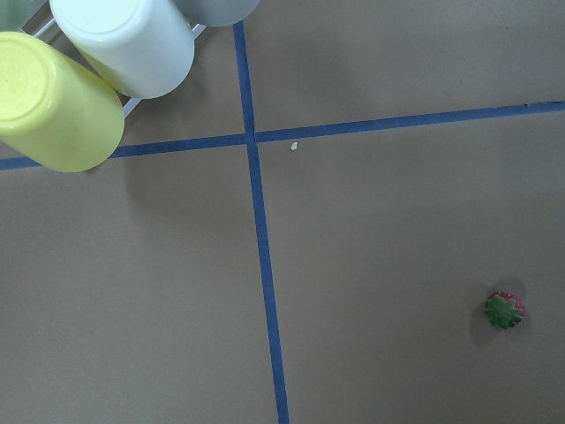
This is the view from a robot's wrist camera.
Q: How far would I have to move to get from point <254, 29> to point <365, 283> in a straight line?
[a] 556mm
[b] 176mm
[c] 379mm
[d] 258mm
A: [d] 258mm
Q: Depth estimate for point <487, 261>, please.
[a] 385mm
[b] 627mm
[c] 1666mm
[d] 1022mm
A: [a] 385mm
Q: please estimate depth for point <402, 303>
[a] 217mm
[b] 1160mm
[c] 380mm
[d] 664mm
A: [c] 380mm
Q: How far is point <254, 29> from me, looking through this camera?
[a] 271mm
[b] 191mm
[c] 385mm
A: [c] 385mm
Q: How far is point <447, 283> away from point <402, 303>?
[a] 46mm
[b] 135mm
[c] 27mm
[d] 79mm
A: [a] 46mm
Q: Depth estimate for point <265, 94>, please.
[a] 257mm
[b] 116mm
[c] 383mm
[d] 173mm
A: [c] 383mm
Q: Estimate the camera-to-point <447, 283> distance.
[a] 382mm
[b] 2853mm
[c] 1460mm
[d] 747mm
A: [a] 382mm
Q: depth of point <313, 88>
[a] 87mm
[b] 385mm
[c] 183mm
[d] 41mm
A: [b] 385mm
